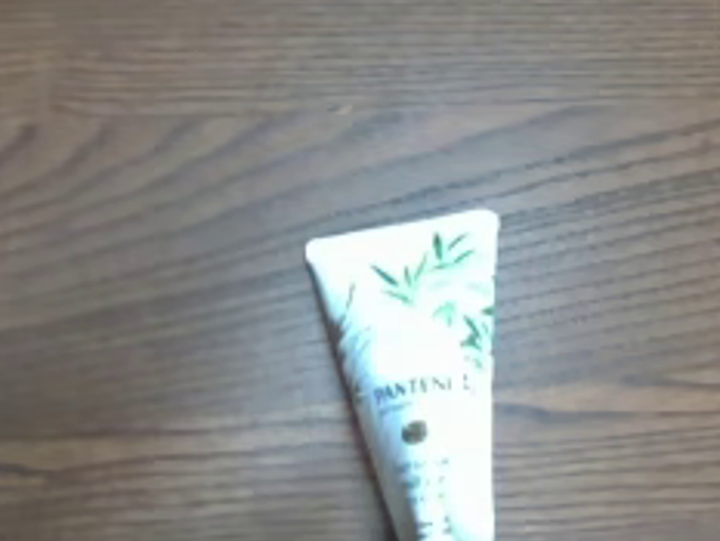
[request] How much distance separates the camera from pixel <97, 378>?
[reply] 15.7in
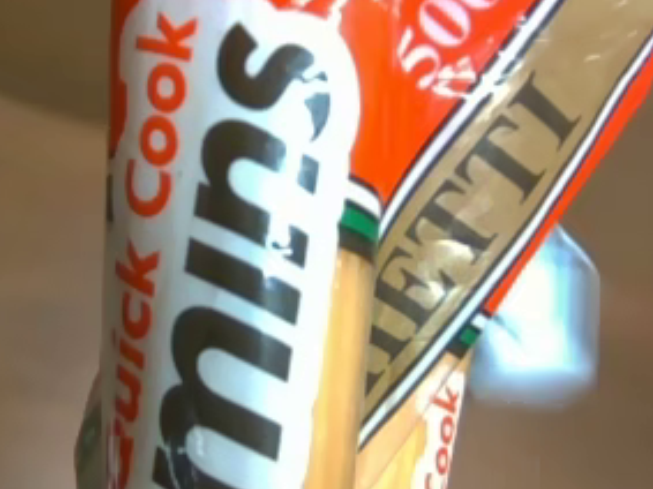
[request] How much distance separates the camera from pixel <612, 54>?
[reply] 3.8in
